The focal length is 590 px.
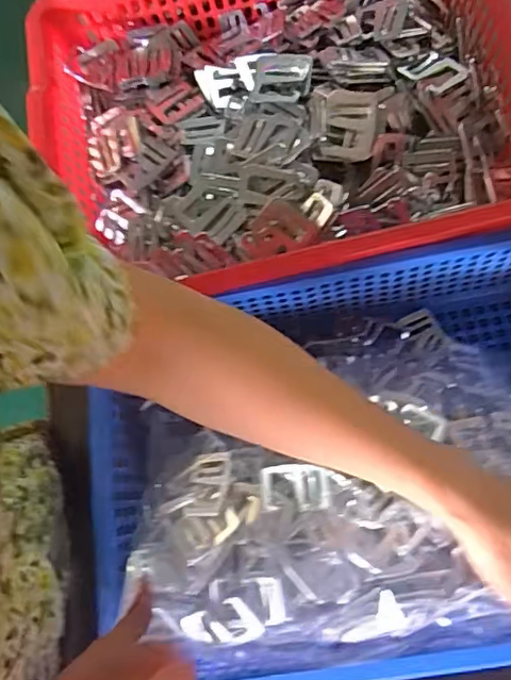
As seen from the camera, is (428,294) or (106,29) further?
(106,29)

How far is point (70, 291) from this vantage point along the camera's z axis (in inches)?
8.12

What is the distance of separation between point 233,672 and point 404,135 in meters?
0.479

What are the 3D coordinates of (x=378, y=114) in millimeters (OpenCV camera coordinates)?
(116, -213, 537)

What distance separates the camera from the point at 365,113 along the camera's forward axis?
0.535 meters

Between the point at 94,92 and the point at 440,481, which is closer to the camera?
the point at 440,481

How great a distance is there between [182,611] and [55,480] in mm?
164

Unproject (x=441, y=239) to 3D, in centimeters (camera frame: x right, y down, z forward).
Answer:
(15.7, -8.5, 49.3)

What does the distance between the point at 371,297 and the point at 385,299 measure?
0.65 inches

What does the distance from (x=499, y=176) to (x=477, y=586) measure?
37.8 centimetres

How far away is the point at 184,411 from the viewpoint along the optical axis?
357 mm

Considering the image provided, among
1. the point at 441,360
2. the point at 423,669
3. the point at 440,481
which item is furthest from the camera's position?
the point at 441,360

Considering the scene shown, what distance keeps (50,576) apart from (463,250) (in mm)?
413

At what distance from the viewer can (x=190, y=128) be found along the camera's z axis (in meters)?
0.624

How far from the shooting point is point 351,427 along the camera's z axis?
0.352 metres

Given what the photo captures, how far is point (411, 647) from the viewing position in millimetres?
438

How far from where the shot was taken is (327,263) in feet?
1.636

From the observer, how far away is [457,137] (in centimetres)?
56.9

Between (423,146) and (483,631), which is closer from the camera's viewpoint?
(483,631)

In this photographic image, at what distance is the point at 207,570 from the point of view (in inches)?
18.55

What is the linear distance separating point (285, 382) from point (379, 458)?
2.90 inches

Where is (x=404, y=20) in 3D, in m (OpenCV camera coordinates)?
(0.160, -0.343, 0.601)

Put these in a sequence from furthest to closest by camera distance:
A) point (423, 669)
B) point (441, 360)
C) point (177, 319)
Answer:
point (441, 360) → point (423, 669) → point (177, 319)
